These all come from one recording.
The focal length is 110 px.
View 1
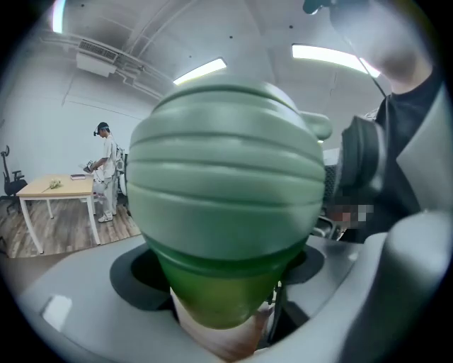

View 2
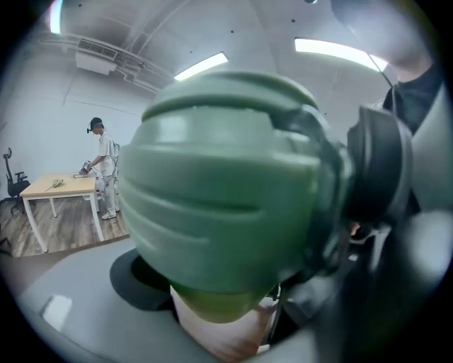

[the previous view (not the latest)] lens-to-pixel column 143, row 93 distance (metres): 1.99
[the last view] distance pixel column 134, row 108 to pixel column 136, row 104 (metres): 0.13
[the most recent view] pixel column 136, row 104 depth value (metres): 1.98
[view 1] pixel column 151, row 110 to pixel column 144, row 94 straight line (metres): 0.51
